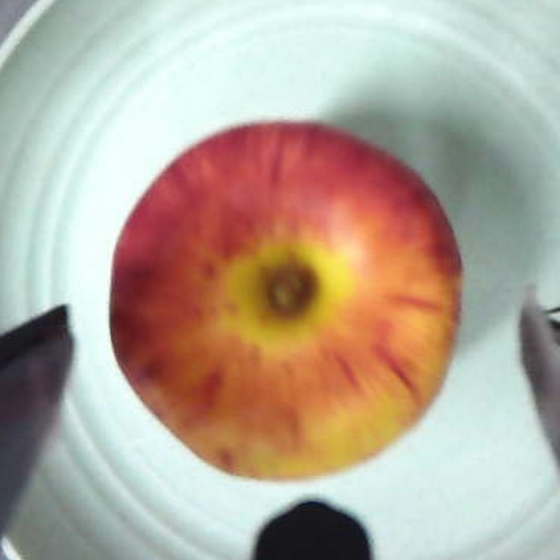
**How far off are the gripper fingertips from the apple? Tell me briefly.**
That's about 14 mm.

**How much should the hand move in the plane at right angles to the fingers to point right at the plate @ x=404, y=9? Tell me briefly.**
Move the gripper 26 mm right and 52 mm up.

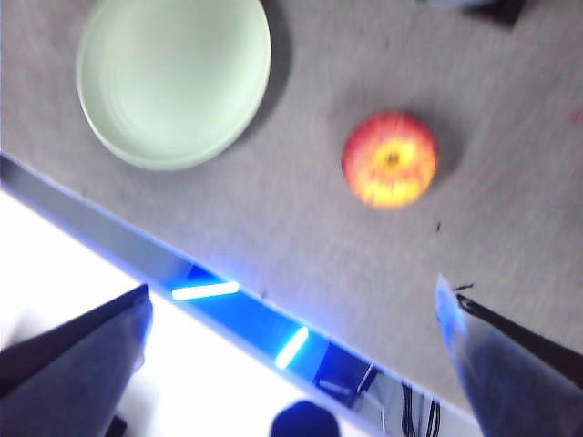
**How far off are the gripper fingertips from the green plate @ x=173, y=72? Tell me briefly.**
That's about 338 mm.

**How much should the hand move in the plane at right angles to the fingers to point right at the apple? Tell me briefly.**
Move the gripper 64 mm right and 6 mm up.

